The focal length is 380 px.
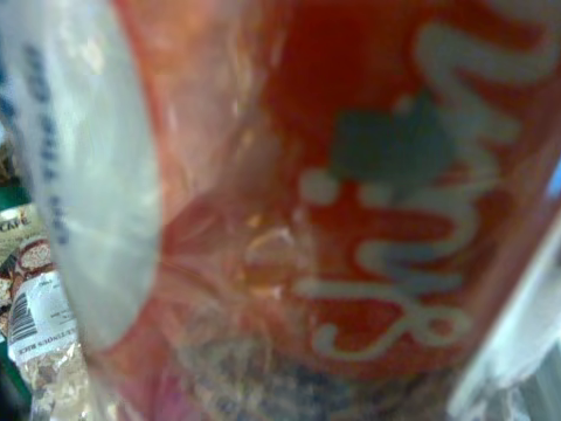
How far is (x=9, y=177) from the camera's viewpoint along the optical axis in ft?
0.910

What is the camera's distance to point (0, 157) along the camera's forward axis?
0.271 m

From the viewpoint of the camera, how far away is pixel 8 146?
27.4cm

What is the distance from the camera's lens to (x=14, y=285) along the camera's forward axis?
0.231 m

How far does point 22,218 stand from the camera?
0.270 meters

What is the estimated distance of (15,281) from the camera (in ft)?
0.762

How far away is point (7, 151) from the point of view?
0.899 ft

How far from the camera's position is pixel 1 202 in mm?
270

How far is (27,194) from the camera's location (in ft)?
0.922
